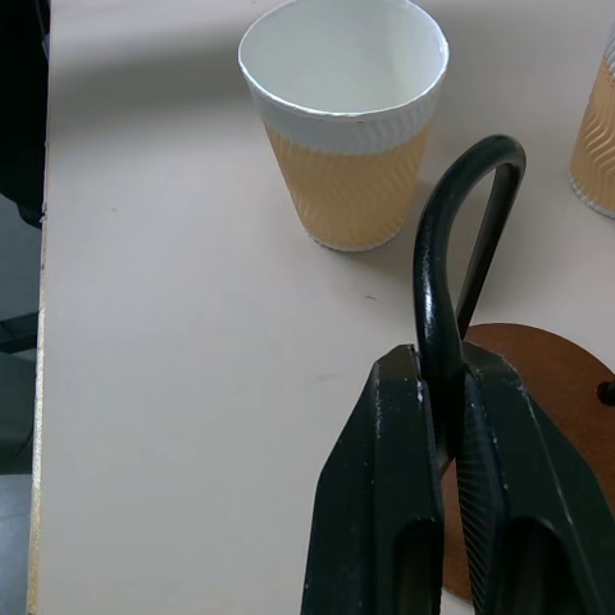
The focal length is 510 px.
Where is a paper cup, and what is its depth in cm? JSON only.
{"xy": [346, 73], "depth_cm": 22.3}
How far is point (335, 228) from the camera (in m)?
0.230
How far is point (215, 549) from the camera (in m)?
0.184
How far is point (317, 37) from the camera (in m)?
0.210
